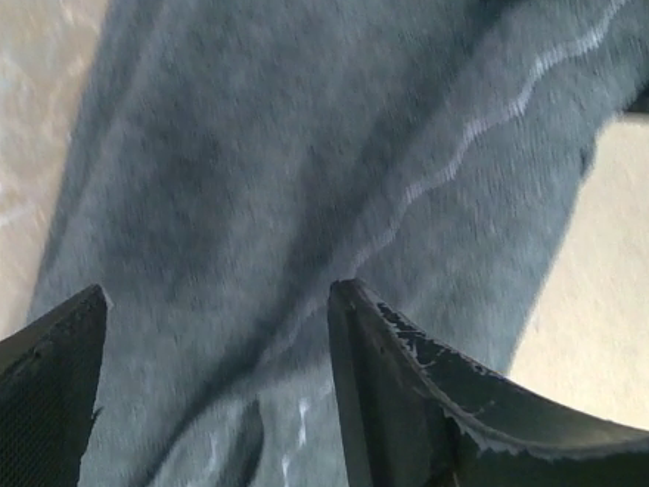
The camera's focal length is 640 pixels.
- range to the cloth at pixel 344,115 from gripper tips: 80 millimetres
